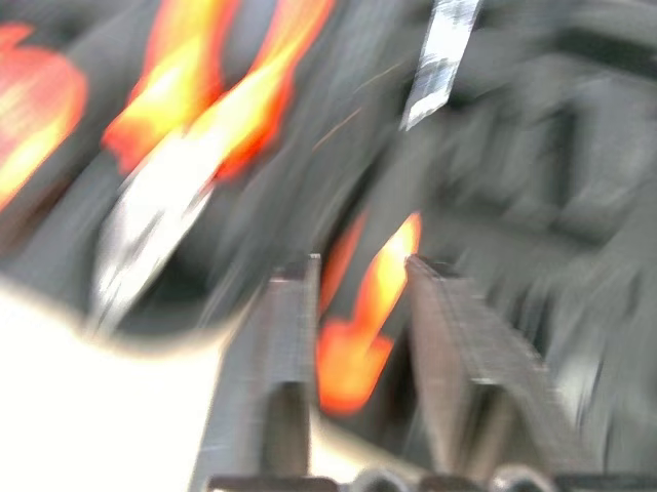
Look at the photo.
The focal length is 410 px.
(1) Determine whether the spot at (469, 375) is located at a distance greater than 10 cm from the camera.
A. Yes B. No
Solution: B
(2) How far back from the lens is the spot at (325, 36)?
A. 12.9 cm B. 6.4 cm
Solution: A
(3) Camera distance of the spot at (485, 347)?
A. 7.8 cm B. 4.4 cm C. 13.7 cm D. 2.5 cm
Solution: A
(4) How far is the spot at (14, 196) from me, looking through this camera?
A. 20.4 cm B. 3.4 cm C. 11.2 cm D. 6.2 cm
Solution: C
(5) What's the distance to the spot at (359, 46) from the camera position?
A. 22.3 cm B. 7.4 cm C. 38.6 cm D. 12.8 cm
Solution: D
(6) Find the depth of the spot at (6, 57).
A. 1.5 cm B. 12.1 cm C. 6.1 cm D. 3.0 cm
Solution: B
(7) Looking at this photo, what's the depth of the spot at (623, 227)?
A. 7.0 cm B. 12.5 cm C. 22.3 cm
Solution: B
